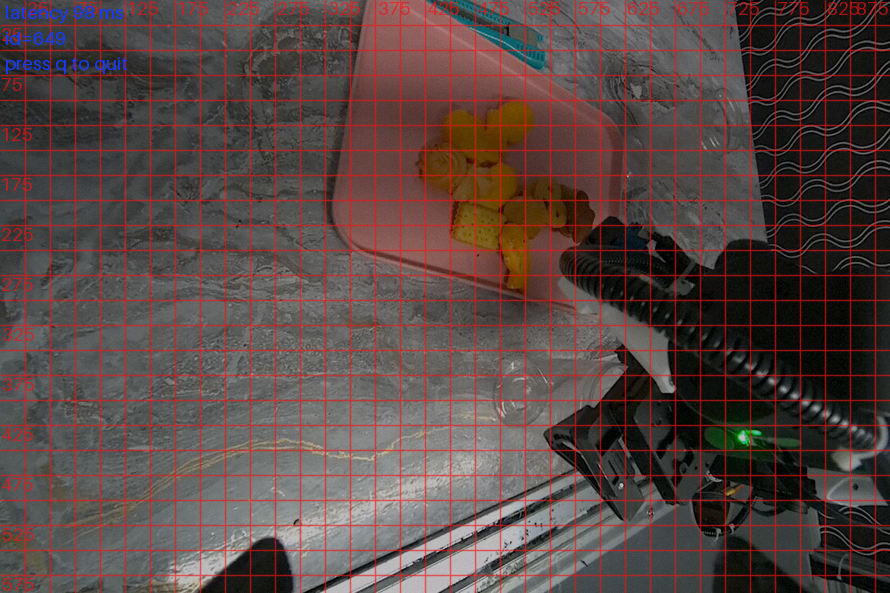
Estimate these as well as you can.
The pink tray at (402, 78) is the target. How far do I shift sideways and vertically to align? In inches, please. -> left: 3.4 inches, up: 3.4 inches
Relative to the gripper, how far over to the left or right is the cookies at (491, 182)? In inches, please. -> left: 0.4 inches
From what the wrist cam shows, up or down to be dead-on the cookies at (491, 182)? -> up
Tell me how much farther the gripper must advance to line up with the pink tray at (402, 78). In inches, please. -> roughly 13.9 inches
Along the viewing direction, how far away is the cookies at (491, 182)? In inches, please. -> roughly 15.4 inches
